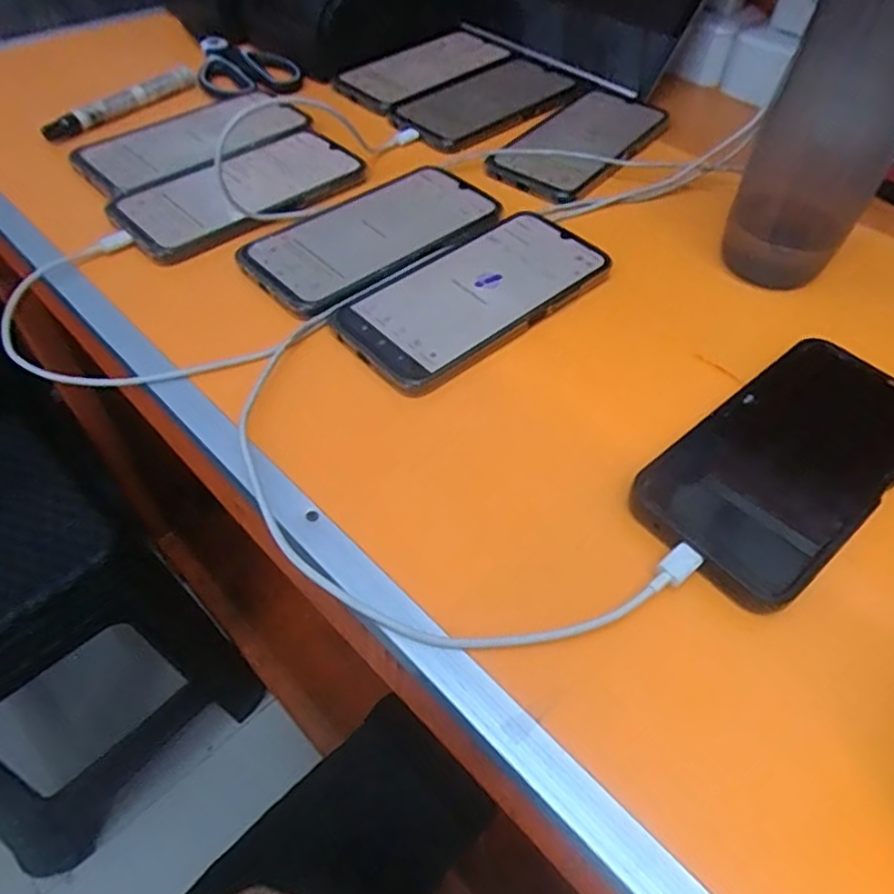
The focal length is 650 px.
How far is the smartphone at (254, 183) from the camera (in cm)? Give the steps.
Opposite edges: (133, 236), (353, 154)
Real span parallel to the image plane ≈ 16.1 cm
Span in pixels = √((353 - 133)² + (236 - 154)²) = 235 px
Depth = focal length · real span / span in pixels = 650 · 16.1 / 235 = 44.5 cm
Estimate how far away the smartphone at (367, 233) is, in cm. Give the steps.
Opposite edges: (263, 287), (481, 191)
Real span parallel to the image plane ≈ 15.6 cm
Span in pixels = √((481 - 263)² + (287 - 191)²) = 238 px
Depth = focal length · real span / span in pixels = 650 · 15.6 / 238 = 42.6 cm
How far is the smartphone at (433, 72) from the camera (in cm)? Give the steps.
Opposite edges: (350, 98), (495, 44)
Real span parallel to the image plane ≈ 14.0 cm
Span in pixels = √((495 - 350)² + (98 - 44)²) = 155 px
Depth = focal length · real span / span in pixels = 650 · 14.0 / 155 = 58.7 cm
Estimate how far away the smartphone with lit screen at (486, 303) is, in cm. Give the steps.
Opposite edges: (366, 361), (572, 233)
Real span parallel to the image plane ≈ 14.5 cm
Span in pixels = √((572 - 366)² + (361 - 233)²) = 243 px
Depth = focal length · real span / span in pixels = 650 · 14.5 / 243 = 38.8 cm
